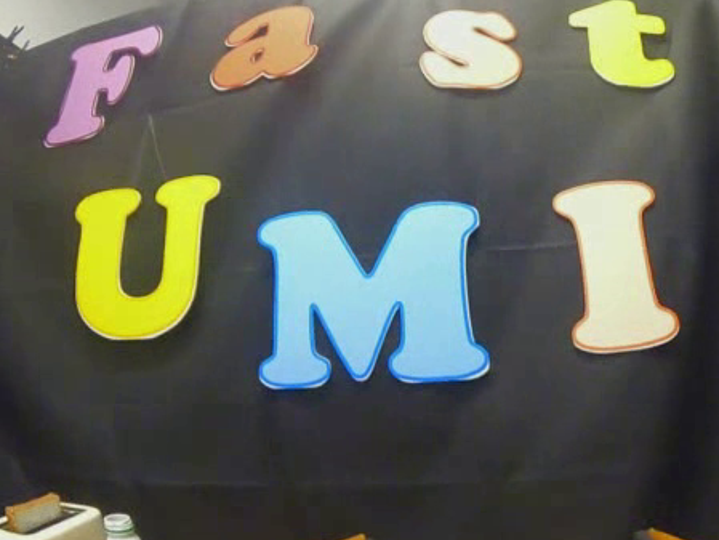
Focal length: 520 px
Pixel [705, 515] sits 0.57 metres from the camera.
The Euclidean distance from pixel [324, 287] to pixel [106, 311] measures 0.40 metres.
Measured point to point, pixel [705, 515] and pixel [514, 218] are 0.61 metres apart.
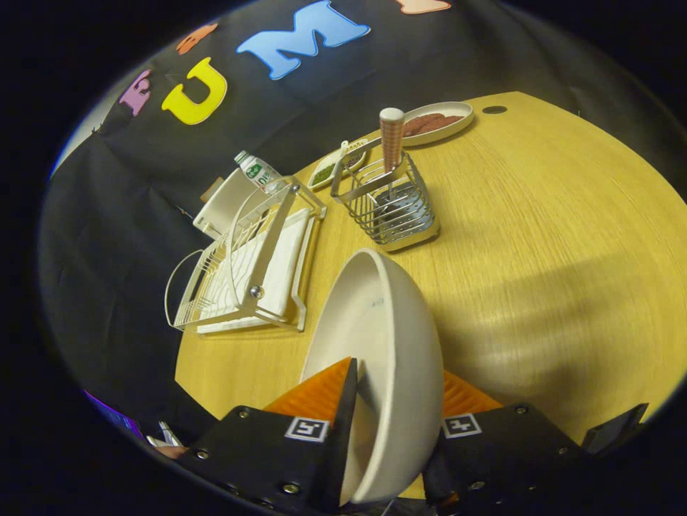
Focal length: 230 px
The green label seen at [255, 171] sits 0.49 metres from the camera.
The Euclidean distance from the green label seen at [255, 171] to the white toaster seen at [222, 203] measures 0.12 metres.
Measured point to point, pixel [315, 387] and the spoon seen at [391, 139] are 0.16 metres apart.
